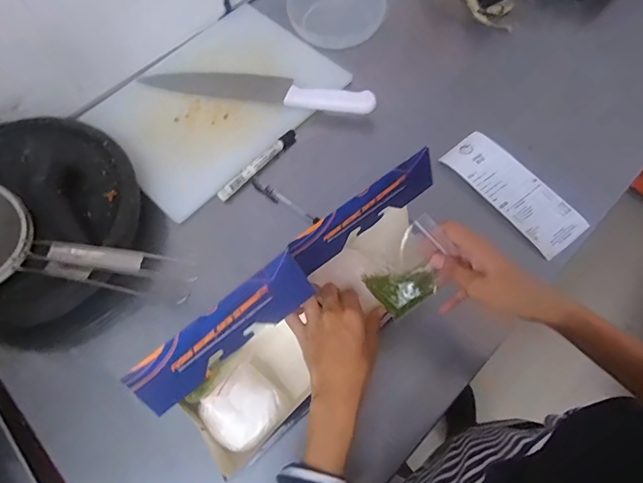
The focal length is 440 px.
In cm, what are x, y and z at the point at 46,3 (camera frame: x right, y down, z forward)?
(-35.5, -30.7, 56.3)

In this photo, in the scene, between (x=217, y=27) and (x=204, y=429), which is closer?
(x=204, y=429)

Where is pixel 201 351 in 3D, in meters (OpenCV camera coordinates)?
(-0.103, 0.095, 0.377)

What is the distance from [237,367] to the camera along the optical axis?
0.46 m

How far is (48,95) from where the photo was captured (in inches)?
25.14

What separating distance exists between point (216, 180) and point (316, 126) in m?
0.17

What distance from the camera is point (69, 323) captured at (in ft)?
1.79

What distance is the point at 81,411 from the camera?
500 mm

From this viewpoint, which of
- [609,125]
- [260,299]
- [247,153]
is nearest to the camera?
[260,299]

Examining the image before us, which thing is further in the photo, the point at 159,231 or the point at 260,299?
the point at 159,231

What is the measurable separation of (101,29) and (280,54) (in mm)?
263

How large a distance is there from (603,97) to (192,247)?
1448mm

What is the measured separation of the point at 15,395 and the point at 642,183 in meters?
1.68

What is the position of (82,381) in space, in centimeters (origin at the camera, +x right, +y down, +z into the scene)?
(-28.3, 16.6, 51.6)

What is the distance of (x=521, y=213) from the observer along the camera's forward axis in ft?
1.84

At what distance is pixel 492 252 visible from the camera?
37.7cm

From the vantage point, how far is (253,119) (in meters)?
0.65

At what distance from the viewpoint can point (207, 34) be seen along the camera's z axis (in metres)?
0.74

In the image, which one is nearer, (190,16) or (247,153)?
(247,153)

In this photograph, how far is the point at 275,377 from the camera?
1.637ft

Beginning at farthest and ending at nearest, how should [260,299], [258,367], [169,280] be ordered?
1. [169,280]
2. [258,367]
3. [260,299]

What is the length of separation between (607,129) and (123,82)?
1.55 metres

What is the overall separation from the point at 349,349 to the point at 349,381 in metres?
0.03
